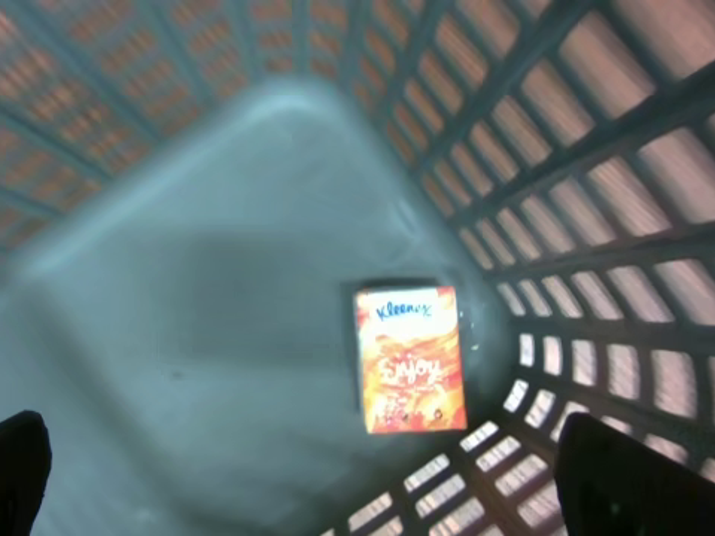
### Which direction and how far sideways to align the fingertips with the orange packet located at (408, 335)?
Best guess: 2.4 inches to the right.

### how far in front of the tool tip is the orange packet located at (408, 335), along the approach
Something like 5.5 inches.

